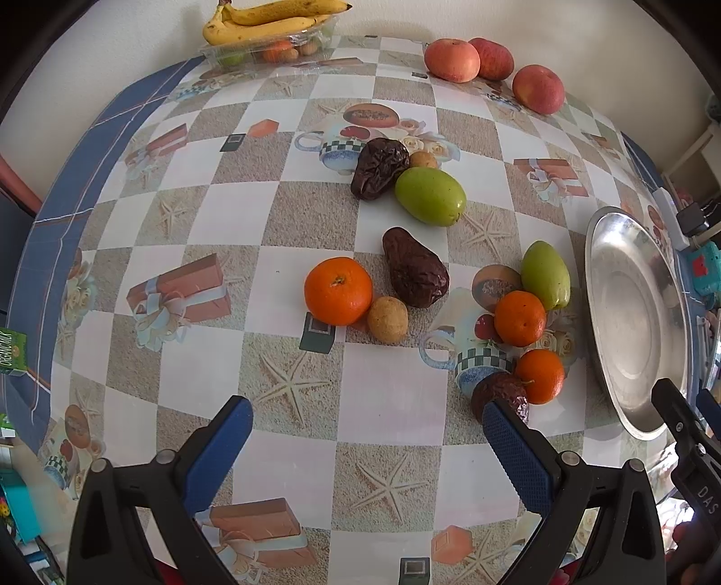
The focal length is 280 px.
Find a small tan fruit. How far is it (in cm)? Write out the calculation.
Location: (389, 313)
Opposite edges: (387, 296), (387, 343)
Apparent span = 343 - 296 = 47 px
Physical span ~ 2.6 cm
Depth = focal length * physical span / apparent span = 280 * 2.6 / 47 = 15.5 cm
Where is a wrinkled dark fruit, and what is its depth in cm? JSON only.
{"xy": [419, 275], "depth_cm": 15.1}
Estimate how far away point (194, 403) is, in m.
0.155
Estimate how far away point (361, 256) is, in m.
0.185
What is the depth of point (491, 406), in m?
0.100
